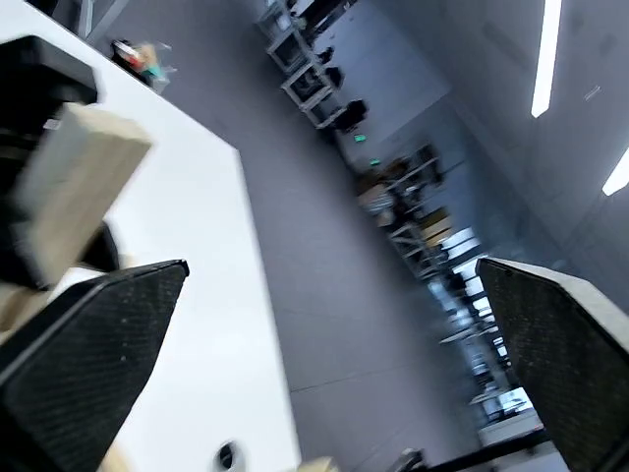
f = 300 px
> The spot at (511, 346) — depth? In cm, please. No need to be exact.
I'd estimate 8 cm.
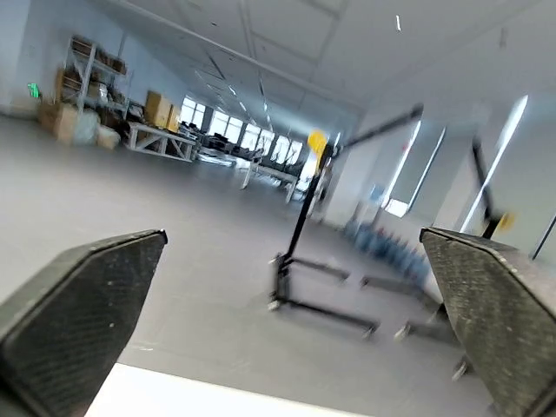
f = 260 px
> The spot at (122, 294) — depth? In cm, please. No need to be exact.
I'd estimate 7 cm.
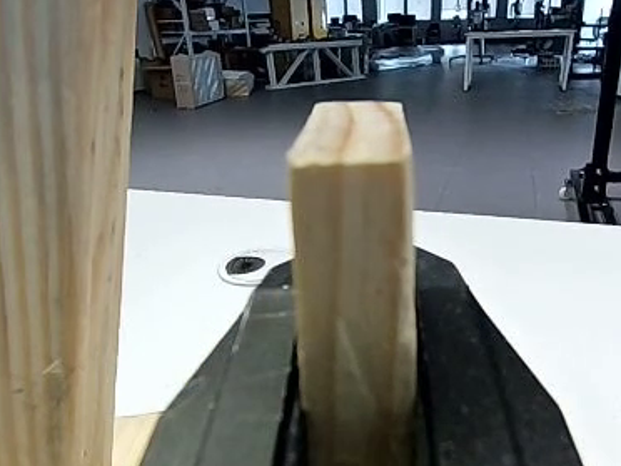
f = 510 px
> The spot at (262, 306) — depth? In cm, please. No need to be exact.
I'd estimate 7 cm.
